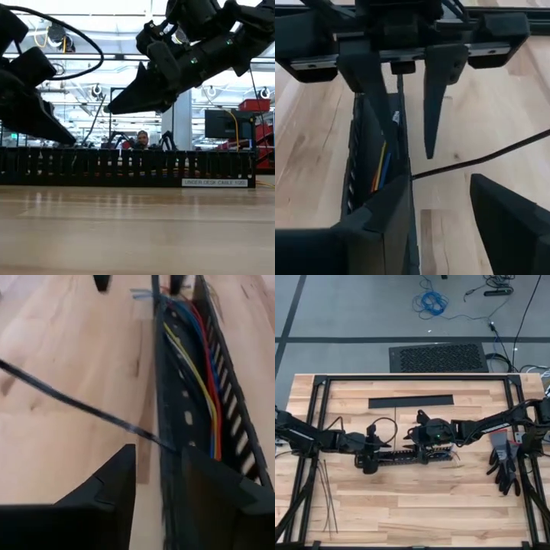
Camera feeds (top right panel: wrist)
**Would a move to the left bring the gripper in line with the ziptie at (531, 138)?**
No.

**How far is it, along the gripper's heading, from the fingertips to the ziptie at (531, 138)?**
The ziptie at (531, 138) is 162 mm ahead.

